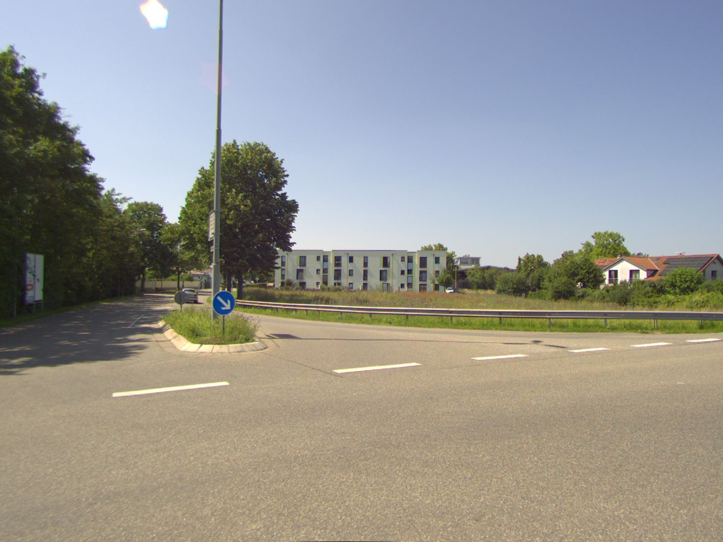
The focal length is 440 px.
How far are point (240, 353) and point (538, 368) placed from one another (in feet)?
19.1

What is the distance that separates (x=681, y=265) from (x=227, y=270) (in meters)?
50.6

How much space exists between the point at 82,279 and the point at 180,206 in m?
10.2

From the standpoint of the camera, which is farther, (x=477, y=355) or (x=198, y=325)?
(x=198, y=325)

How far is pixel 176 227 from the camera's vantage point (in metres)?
36.0

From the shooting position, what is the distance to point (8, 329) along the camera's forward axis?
14.8m

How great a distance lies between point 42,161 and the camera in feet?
60.6

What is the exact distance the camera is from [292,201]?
132 feet

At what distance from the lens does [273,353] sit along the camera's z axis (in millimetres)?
9474

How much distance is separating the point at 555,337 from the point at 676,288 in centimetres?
4980

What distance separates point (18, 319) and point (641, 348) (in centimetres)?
2336

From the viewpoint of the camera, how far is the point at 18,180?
800 inches

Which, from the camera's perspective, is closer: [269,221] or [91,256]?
[269,221]

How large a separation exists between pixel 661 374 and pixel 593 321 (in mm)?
10346

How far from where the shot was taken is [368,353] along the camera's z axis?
31.0ft

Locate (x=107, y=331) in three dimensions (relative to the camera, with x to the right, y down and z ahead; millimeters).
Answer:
(-7991, 1828, 13721)

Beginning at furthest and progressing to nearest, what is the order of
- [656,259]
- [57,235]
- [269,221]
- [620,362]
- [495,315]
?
[656,259] > [269,221] > [57,235] > [495,315] > [620,362]

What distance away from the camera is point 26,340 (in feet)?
38.3

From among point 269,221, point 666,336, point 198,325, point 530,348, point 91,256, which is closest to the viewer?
point 530,348

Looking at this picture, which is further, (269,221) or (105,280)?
(105,280)

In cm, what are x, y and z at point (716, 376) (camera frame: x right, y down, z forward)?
(574, 163, 736)

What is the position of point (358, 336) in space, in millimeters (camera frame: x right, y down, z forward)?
(-93, 1790, 12673)

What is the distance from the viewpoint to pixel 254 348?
10.2 metres
